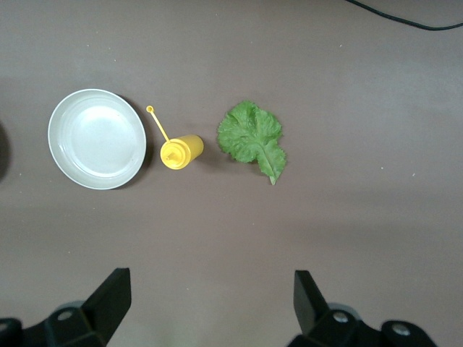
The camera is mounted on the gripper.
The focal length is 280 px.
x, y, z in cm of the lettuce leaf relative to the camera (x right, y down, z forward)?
(3.2, -8.6, 54.4)

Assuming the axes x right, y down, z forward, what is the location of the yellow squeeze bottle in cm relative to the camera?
(-8.1, -3.5, 41.8)

